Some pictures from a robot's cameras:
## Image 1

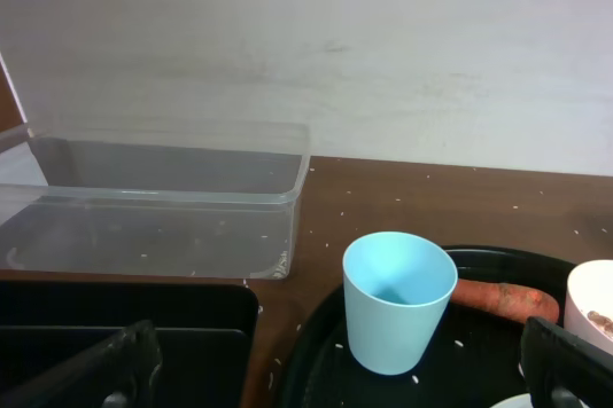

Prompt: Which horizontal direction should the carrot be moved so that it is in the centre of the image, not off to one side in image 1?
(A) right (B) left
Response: B

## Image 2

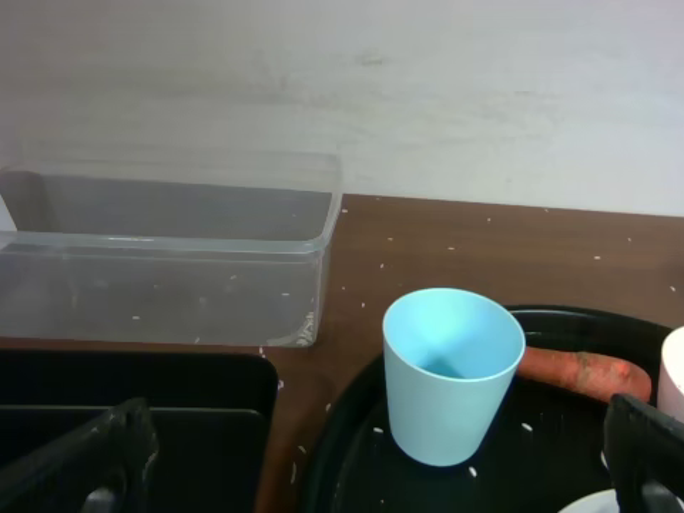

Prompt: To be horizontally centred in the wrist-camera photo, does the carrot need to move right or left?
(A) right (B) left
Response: B

